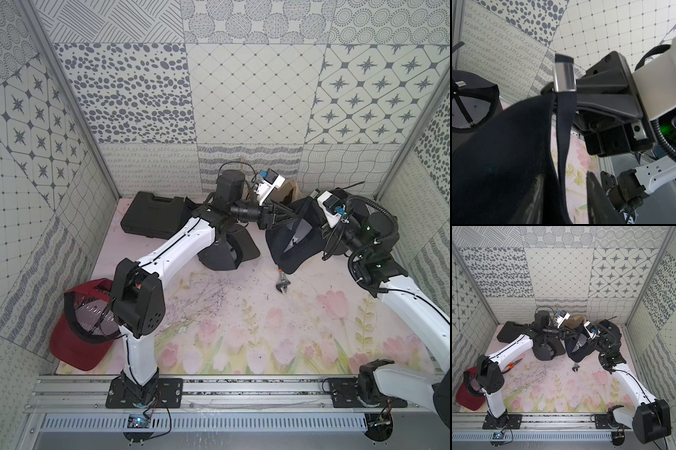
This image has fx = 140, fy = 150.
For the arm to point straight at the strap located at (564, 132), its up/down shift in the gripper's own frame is 2.9 cm up.
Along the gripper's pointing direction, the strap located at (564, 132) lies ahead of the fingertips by 1.3 cm.
